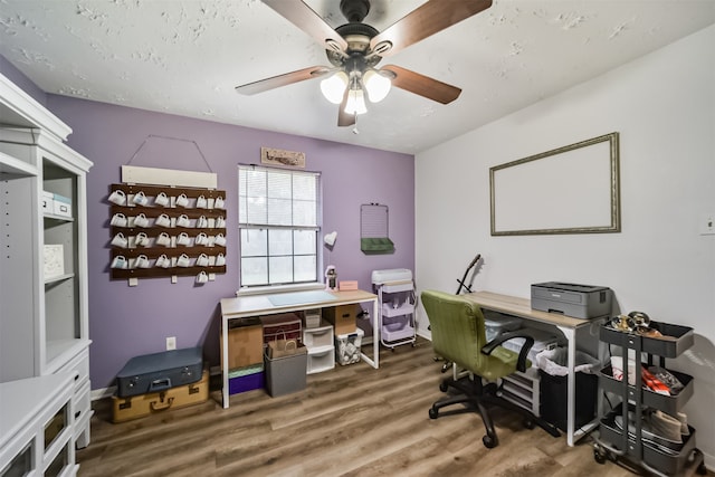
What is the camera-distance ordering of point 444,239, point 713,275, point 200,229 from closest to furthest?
point 713,275 → point 200,229 → point 444,239

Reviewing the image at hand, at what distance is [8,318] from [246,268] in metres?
1.67

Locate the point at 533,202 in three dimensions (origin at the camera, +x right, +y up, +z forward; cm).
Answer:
(153, 31, 247)

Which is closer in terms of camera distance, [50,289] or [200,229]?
[50,289]

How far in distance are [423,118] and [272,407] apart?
281cm

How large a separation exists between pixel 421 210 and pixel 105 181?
10.6 ft

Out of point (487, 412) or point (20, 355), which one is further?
point (487, 412)

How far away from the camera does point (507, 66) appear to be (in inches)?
74.7

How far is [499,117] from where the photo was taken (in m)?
2.71

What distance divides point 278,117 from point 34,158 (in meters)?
1.68

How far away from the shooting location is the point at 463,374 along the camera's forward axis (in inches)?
105

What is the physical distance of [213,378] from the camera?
2600 mm

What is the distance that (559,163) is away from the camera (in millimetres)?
2287

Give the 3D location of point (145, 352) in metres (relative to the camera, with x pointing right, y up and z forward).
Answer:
(-1.80, -0.97, 2.42)

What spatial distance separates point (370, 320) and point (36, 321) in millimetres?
2802

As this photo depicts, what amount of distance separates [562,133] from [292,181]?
2.53m

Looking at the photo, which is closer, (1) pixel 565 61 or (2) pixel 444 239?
(1) pixel 565 61

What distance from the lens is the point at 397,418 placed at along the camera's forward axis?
2049 millimetres

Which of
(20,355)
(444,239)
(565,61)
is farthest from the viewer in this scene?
(444,239)

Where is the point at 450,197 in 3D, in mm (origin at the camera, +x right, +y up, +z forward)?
(1083, 480, 3305)

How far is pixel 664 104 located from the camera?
1.75 m

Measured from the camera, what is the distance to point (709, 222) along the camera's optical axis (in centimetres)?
158

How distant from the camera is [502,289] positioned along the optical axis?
2729 millimetres
